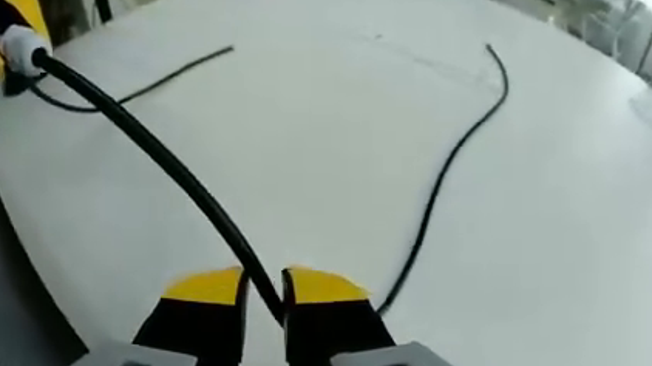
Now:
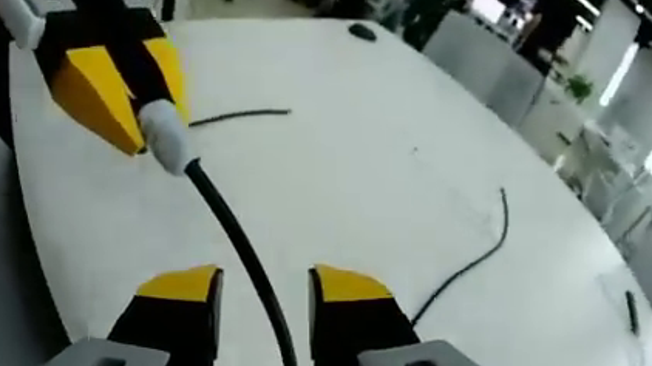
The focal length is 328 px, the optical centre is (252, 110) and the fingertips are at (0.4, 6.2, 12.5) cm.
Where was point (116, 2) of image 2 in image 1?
out of view
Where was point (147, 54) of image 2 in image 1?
[5, 3]
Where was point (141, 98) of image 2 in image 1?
out of view
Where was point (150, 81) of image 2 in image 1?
[7, 19]
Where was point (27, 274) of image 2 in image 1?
[32, 293]
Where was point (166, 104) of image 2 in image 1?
[17, 27]
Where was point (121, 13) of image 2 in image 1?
out of view
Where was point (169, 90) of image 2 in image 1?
[25, 20]
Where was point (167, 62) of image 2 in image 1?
[25, 4]
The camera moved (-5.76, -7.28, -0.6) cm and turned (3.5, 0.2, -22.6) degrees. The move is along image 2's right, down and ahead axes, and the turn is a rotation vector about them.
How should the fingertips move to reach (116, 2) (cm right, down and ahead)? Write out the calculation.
Same point in image 1: out of view, so can't triangulate
Estimated depth: about 14.8 cm
Right of the camera: about -6.8 cm
Down from the camera: about -5.4 cm
Offset = (right, down, depth) - fingertips = (-6.8, -5.4, 14.8) - (0.4, 6.2, 12.5) = (-7.2, -11.6, 2.3) cm
Between the fingers? no
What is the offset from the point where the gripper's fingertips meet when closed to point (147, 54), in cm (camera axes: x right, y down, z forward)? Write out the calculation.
Same point in image 1: (5, 3)
Lens distortion: too large to triangulate
Estimated depth: about 14.4 cm
Right of the camera: about -4.8 cm
Down from the camera: about -2.6 cm
Offset = (right, down, depth) - fingertips = (-4.8, -2.6, 14.4) - (0.4, 6.2, 12.5) = (-5.2, -8.8, 1.9) cm
Between the fingers? no
